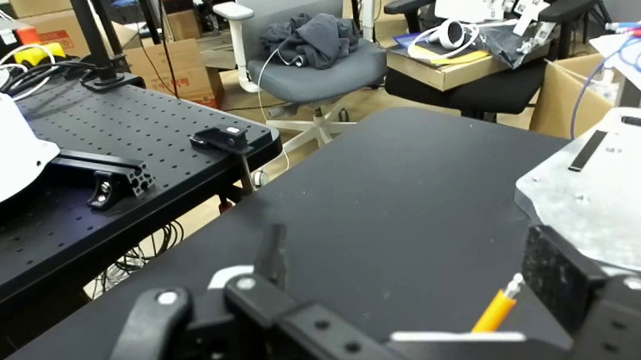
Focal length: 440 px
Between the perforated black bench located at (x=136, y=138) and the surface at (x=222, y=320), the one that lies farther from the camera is the perforated black bench located at (x=136, y=138).
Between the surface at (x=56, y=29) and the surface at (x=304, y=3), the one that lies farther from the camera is the surface at (x=56, y=29).
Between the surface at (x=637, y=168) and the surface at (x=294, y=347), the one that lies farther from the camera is the surface at (x=637, y=168).
